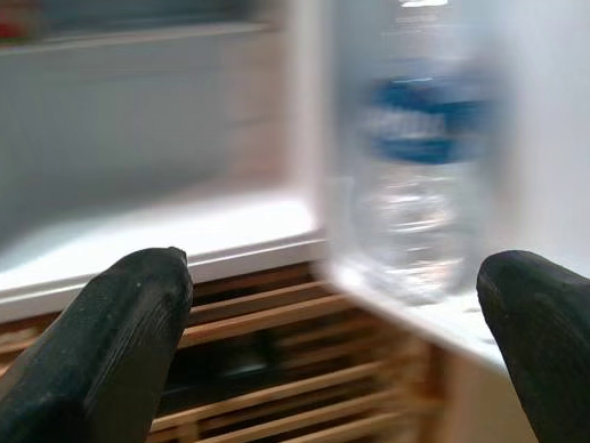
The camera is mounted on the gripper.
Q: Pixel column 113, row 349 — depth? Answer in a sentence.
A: The depth of pixel column 113, row 349 is 7cm.
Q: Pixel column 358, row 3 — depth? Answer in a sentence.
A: The depth of pixel column 358, row 3 is 22cm.
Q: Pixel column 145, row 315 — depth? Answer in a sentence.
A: The depth of pixel column 145, row 315 is 7cm.
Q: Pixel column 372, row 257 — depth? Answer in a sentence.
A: The depth of pixel column 372, row 257 is 28cm.
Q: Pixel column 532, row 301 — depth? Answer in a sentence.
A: The depth of pixel column 532, row 301 is 8cm.
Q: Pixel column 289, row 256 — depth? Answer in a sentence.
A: The depth of pixel column 289, row 256 is 43cm.
